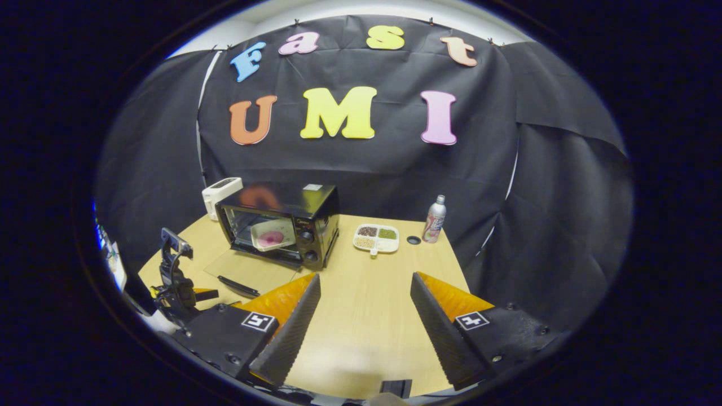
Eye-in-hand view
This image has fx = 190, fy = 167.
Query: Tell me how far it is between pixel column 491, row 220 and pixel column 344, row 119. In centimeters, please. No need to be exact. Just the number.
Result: 93
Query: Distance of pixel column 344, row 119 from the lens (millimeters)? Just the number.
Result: 692
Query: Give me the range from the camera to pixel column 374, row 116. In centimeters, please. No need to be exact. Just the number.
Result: 67
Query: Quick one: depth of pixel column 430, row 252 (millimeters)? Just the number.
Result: 573
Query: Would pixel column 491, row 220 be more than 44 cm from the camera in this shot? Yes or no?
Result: yes
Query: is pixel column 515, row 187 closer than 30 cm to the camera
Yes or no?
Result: no
